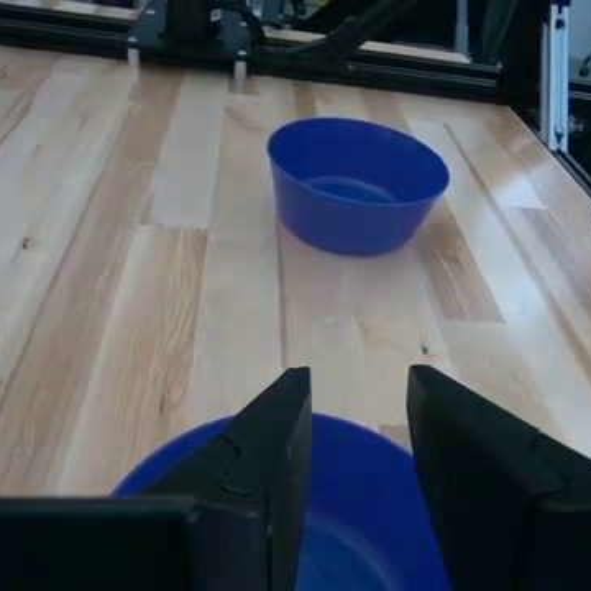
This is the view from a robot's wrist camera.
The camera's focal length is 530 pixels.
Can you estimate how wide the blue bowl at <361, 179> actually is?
11 cm
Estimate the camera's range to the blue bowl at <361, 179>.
41 cm
